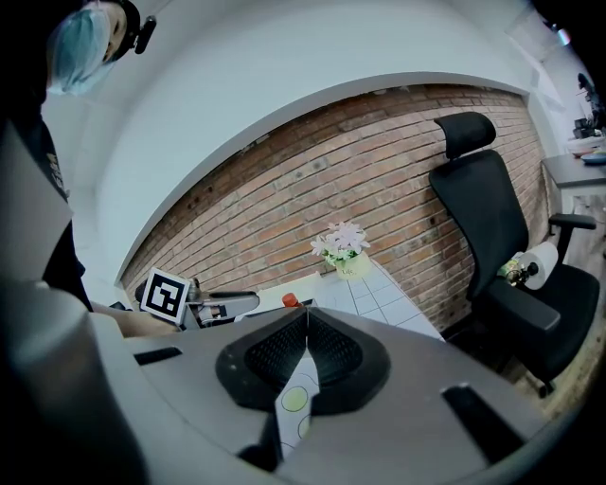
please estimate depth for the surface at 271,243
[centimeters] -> 65.2 cm
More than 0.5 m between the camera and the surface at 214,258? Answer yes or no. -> yes
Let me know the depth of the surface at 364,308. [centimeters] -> 31.5 cm
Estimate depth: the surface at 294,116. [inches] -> 19.4 in
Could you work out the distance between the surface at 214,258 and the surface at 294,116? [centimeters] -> 80.9 cm
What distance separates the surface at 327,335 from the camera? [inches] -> 3.1 in
